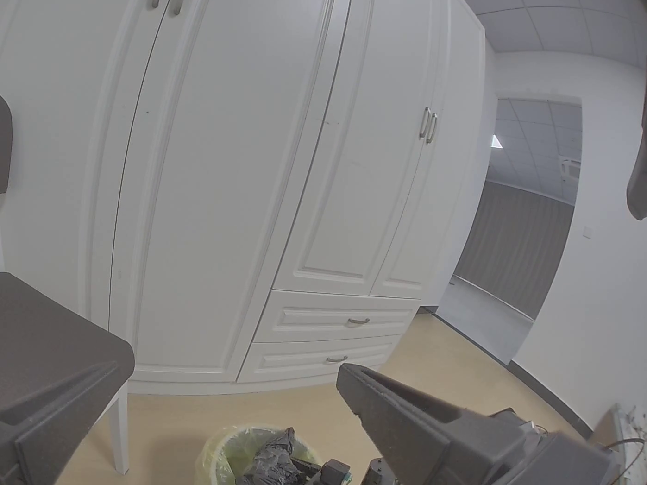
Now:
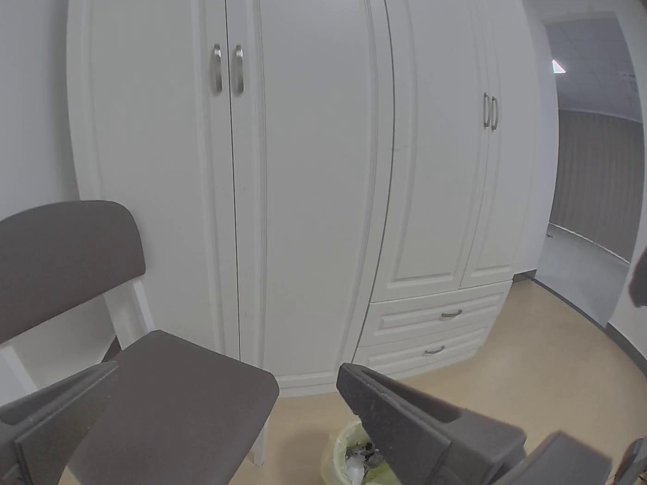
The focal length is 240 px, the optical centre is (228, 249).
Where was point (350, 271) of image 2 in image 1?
[253, 245]
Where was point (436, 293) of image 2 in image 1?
[344, 295]
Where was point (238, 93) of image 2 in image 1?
[173, 14]
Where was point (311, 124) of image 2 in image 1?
[241, 66]
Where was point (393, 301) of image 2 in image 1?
[297, 294]
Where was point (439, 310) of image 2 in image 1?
[346, 314]
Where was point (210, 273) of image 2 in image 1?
[83, 209]
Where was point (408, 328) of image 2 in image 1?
[310, 329]
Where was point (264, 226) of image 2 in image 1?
[160, 163]
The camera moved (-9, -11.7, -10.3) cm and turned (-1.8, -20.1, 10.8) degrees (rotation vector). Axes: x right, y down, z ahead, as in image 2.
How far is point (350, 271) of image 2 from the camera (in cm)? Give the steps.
Same point in image 1: (253, 245)
Lens distortion: too large to triangulate
Estimated depth ~ 61.9 cm
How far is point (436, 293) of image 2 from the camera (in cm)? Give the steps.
Same point in image 1: (344, 295)
Lens distortion: too large to triangulate
Estimated depth ~ 65.0 cm
